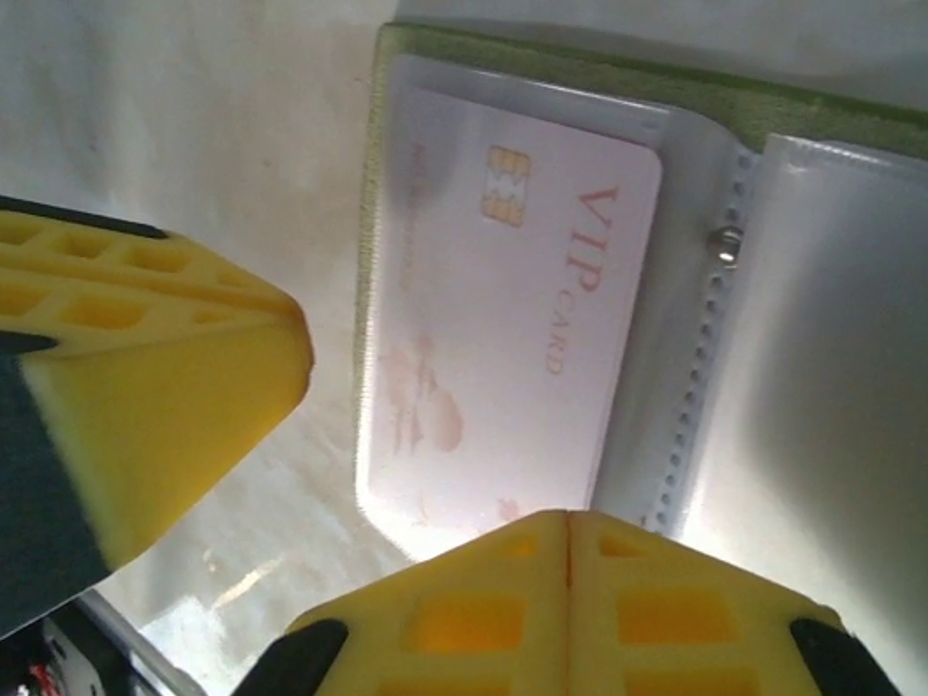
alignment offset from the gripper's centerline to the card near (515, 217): left 0.8 cm and up 3.4 cm
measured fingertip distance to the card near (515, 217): 5.0 cm
